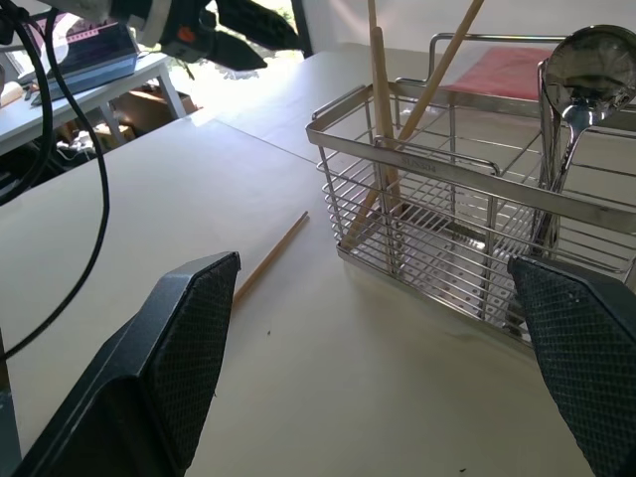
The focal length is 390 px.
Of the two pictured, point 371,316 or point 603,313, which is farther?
point 371,316

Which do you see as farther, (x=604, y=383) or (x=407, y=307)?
(x=407, y=307)

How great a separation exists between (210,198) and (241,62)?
0.707 ft

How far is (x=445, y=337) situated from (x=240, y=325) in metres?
0.169

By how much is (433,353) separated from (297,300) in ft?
0.408

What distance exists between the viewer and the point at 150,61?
4.071 ft

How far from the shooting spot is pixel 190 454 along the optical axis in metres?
0.069

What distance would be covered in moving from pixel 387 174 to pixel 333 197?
6.4cm

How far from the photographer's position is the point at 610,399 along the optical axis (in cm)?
6.6

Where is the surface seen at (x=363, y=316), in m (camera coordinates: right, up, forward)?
(0.041, -0.063, 0.321)

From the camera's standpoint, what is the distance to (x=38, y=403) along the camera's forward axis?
32.7 centimetres

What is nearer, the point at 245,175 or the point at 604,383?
the point at 604,383

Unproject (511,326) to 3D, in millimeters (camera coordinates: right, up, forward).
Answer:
(138, -61, 271)

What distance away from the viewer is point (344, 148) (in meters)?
0.257

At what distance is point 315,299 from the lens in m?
0.346

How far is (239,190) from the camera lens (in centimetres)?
51.7

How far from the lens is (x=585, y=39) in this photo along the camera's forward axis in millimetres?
183

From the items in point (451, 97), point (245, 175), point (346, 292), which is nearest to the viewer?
point (451, 97)

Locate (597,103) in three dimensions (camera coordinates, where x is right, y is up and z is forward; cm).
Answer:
(14.1, 6.7, 19.1)

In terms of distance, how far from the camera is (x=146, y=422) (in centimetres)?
6.0

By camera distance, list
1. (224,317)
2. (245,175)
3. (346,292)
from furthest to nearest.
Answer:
(245,175) → (346,292) → (224,317)

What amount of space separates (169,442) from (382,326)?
0.261 meters

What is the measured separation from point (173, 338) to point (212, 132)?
67.3cm
